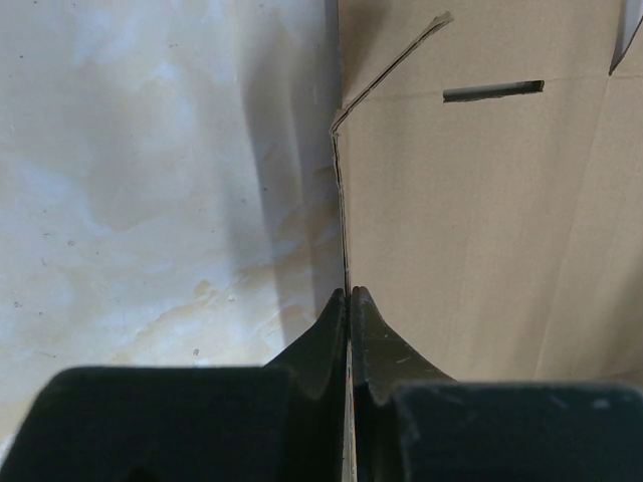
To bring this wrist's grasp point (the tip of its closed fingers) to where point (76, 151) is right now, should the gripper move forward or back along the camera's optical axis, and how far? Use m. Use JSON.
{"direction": "back", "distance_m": 0.026}

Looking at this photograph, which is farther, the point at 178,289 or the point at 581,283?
the point at 581,283

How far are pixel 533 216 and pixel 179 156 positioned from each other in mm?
161

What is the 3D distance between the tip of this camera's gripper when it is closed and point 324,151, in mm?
52

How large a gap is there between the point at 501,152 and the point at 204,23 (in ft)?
0.41

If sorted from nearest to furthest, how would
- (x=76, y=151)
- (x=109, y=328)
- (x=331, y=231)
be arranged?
(x=76, y=151) → (x=109, y=328) → (x=331, y=231)

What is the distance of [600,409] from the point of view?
3.1 centimetres

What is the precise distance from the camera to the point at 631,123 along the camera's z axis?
0.20 metres

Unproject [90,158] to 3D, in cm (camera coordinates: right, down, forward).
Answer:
(-6.4, -2.3, 12.5)

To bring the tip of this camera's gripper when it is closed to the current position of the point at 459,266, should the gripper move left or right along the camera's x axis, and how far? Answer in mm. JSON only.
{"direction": "right", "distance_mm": 54}

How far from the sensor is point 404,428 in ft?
0.10

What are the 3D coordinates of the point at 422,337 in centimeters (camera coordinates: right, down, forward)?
(5.0, 4.7, 21.0)

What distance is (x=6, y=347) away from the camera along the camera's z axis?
135 millimetres

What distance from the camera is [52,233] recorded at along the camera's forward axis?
128mm

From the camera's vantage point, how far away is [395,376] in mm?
76

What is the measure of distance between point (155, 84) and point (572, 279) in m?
0.22

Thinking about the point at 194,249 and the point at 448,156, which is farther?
the point at 448,156

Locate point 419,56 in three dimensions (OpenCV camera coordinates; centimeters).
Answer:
(3.5, -6.5, 15.1)

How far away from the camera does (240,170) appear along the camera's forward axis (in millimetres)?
143

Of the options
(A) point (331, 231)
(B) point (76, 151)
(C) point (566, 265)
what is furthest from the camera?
(C) point (566, 265)

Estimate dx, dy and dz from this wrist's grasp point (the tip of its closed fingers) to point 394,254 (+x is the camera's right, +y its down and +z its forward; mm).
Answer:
(20, -14, 33)

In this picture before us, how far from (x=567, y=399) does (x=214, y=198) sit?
12.7 centimetres

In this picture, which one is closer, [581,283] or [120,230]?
[120,230]

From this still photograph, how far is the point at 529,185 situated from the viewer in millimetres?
194

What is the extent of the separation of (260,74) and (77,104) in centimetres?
5.1

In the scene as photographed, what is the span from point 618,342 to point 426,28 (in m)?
0.25

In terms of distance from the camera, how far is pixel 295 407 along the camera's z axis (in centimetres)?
3.8
